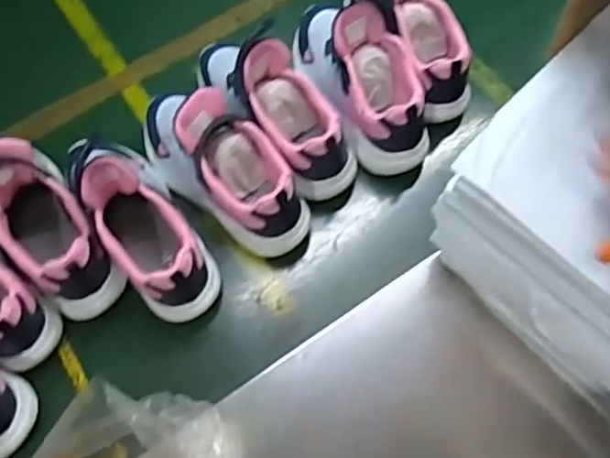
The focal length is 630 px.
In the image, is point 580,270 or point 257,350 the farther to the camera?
point 257,350

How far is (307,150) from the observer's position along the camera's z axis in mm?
620

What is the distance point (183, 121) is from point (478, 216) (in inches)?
11.16

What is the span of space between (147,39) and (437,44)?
1.724 ft

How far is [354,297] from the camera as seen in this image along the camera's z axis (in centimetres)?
64.2

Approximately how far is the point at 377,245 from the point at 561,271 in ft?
0.704

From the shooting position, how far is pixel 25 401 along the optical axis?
57.4 cm

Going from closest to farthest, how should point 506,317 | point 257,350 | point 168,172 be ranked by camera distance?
point 506,317
point 257,350
point 168,172

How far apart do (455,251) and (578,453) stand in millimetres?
235

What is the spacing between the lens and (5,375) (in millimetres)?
570

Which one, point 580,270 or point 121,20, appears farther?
point 121,20

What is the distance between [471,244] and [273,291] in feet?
0.681

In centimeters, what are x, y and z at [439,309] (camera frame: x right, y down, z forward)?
(13.4, 8.0, 63.3)

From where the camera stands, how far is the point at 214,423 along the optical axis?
1.677ft

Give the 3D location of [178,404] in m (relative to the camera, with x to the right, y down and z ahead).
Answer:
(-0.104, 0.144, 0.522)

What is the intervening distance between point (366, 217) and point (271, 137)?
139mm

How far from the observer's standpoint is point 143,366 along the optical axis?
0.612 metres

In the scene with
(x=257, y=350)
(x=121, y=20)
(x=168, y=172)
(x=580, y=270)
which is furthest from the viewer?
(x=121, y=20)

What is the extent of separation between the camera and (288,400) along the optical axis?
1.912ft

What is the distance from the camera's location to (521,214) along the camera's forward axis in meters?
0.496

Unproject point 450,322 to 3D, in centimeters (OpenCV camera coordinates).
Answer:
(14.5, 9.4, 63.5)

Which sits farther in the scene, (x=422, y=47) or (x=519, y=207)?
(x=422, y=47)

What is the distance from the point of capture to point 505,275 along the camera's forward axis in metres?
0.533
